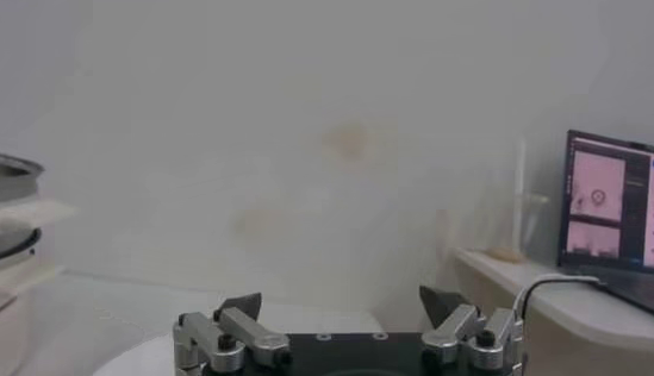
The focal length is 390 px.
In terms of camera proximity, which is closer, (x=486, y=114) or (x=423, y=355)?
(x=423, y=355)

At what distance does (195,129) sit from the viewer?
69.1 cm

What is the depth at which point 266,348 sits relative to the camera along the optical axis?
0.146m

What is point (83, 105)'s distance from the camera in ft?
2.238

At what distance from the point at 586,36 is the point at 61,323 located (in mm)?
1035

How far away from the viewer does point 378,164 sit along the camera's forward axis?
2.442 feet

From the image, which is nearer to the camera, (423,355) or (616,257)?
(423,355)

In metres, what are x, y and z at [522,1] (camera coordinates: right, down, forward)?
(0.369, -0.351, 0.754)

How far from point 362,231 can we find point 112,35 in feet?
1.840

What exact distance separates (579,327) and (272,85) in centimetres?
58.2

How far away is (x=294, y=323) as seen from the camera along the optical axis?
2.167 feet

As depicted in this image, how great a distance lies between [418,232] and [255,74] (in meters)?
0.426

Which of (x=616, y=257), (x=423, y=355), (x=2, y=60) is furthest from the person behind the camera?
(x=616, y=257)

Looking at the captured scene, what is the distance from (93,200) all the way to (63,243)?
0.302ft

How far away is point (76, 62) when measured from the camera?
2.225ft

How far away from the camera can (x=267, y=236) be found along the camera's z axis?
28.54 inches

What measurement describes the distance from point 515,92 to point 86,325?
0.831 meters

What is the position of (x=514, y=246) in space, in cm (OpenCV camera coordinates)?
(35.2, 11.1, 73.3)

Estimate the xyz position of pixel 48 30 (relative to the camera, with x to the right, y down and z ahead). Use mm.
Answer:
(-474, -268, 671)

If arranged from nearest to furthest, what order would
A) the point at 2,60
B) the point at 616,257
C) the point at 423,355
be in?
the point at 423,355, the point at 2,60, the point at 616,257

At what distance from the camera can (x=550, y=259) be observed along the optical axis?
30.36 inches

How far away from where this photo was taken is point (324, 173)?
73.1 centimetres

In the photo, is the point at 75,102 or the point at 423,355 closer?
the point at 423,355
